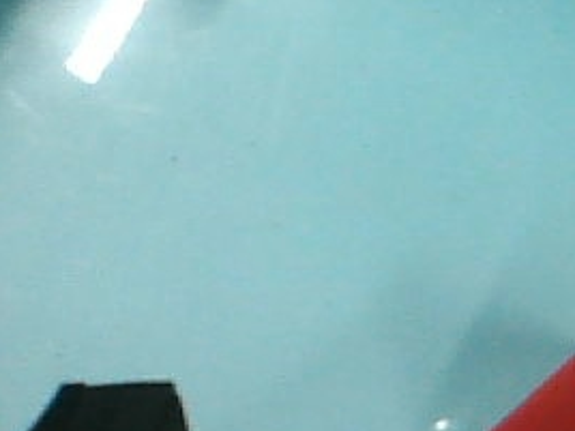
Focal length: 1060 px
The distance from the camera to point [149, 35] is 19.6 cm.
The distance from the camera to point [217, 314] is 18.6 cm.
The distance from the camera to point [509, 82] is 18.3 cm.
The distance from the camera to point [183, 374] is 18.6 cm.
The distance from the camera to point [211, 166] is 19.0 cm.
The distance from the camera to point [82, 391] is 11.0 cm.
